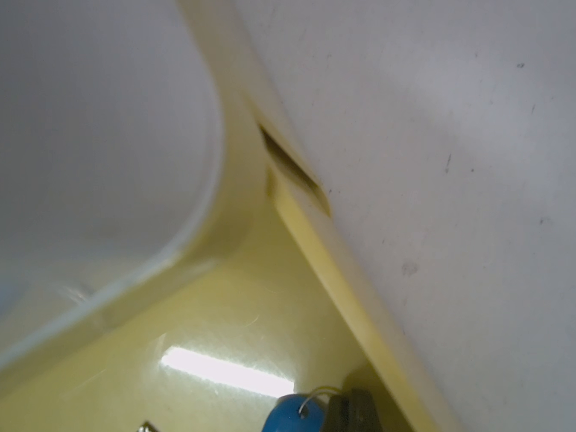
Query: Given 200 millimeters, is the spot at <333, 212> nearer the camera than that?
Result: yes
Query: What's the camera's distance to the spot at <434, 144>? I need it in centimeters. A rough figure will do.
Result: 10 centimeters from the camera.
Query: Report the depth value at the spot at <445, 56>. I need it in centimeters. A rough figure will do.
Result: Roughly 10 centimeters from the viewpoint.
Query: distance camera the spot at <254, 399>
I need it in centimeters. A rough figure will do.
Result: Its depth is about 10 centimeters.
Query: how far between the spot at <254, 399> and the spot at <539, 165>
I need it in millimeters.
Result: It comes to 128 millimeters.
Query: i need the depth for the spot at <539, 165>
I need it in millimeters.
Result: That's 91 millimeters.
